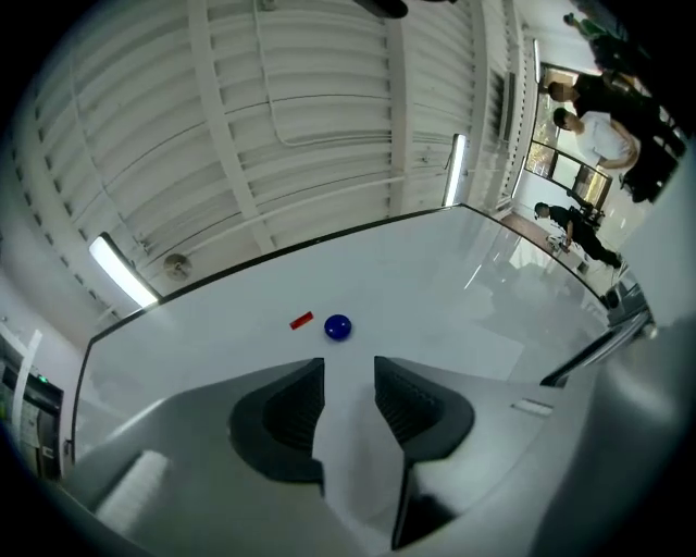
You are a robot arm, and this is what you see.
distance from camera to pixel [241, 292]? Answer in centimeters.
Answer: 22 cm
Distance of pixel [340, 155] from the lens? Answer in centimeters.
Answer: 126 cm
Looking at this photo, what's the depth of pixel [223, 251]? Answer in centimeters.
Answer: 126 cm
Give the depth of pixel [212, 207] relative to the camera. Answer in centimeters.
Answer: 100 cm
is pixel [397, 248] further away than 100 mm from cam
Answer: yes
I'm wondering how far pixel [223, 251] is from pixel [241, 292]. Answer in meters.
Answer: 1.43 m
